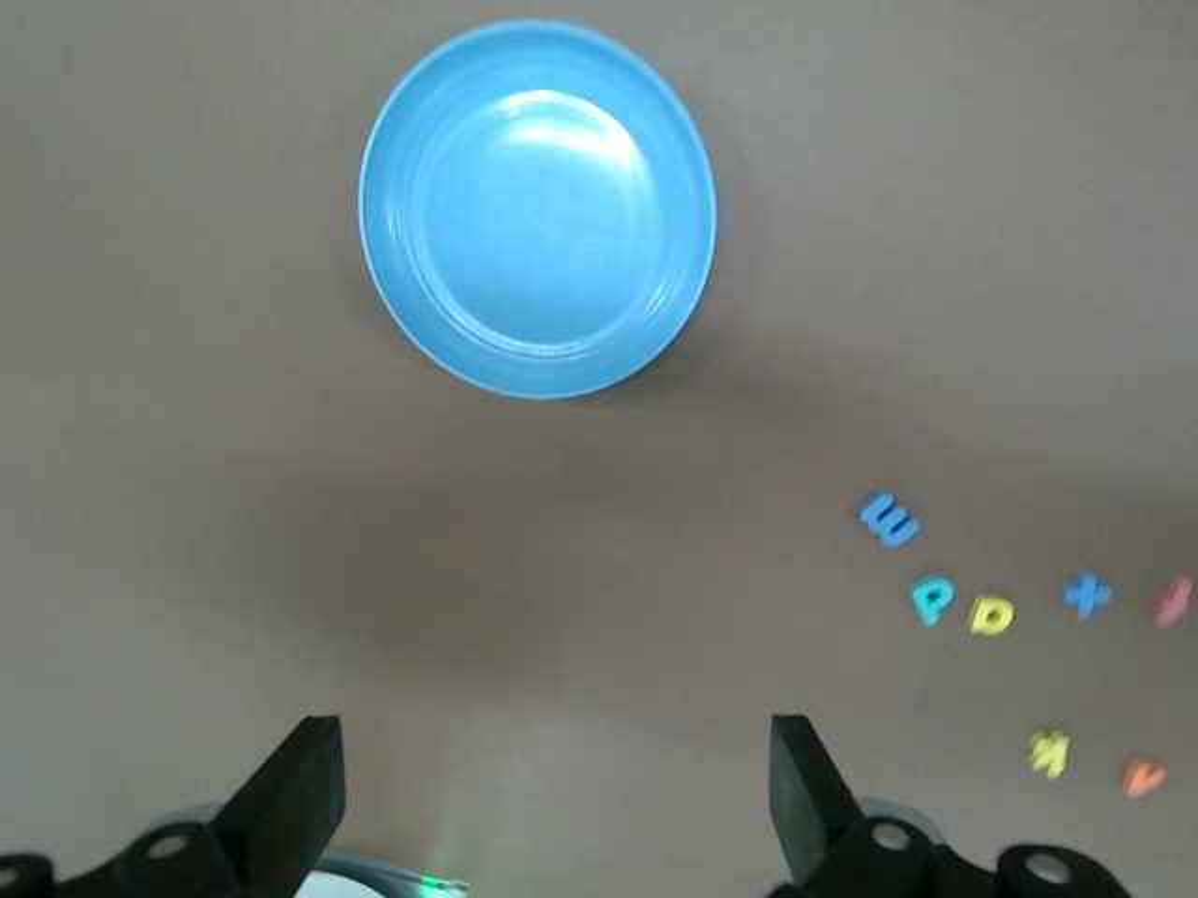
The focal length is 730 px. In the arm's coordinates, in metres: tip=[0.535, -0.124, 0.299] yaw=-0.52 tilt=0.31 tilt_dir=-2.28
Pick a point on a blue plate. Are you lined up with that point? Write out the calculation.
Blue plate: pixel (538, 191)
Going straight down, the gripper lands at: (615, 377)
Gap right in the image ≈ -0.043 m
Gap up in the image ≈ 0.102 m
Image right, in the arm's axes = (cos(yaw), sin(yaw)) = (cos(-0.52), sin(-0.52)) = (0.868, -0.497)
Image up, in the arm's axes = (-sin(yaw), cos(yaw)) = (0.497, 0.868)
Move = gap right × image right + gap up × image up = -0.043 × (0.868, -0.497) + 0.102 × (0.497, 0.868) = (0.013, 0.110) m
Target = tip + move = (0.535, -0.124) + (0.013, 0.110) = (0.548, -0.014) m
Length of the move = √(0.013² + 0.110²) = 0.111 m
Lined up (within 0.02 m)? 0.111 ≥ 0.02, so no
